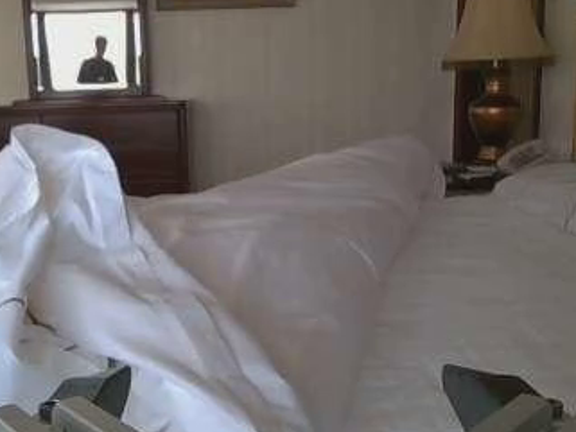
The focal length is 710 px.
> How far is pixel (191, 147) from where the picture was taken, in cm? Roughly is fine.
Approximately 422cm
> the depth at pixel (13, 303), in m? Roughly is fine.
Approximately 0.67m
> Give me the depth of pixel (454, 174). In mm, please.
Approximately 2741mm
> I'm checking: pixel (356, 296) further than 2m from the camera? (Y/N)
N
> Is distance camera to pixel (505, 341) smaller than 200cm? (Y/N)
Y
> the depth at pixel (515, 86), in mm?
Approximately 3259mm
